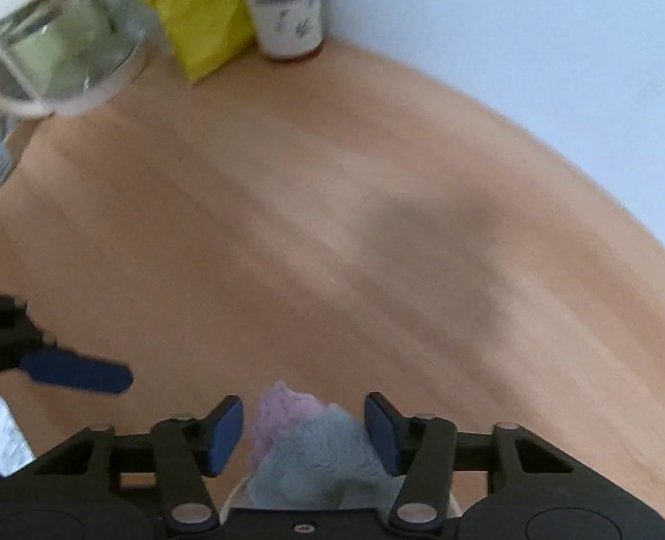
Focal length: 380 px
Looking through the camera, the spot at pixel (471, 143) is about 0.346 meters away.
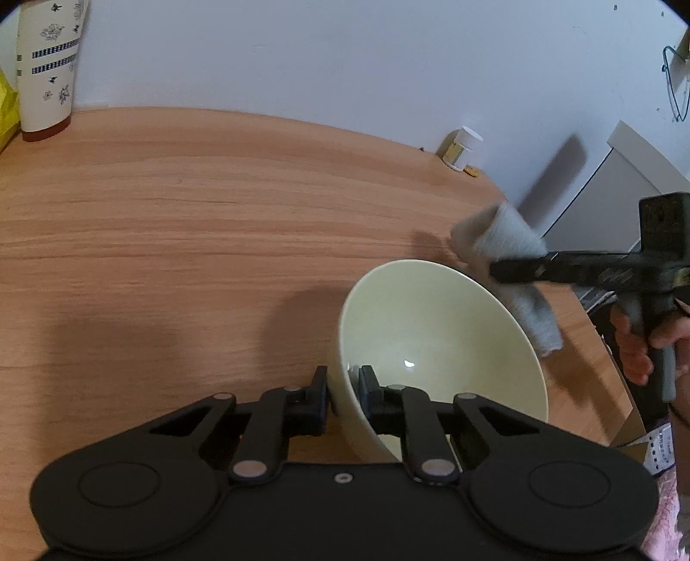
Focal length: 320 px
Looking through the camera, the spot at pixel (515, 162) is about 0.605 meters away.
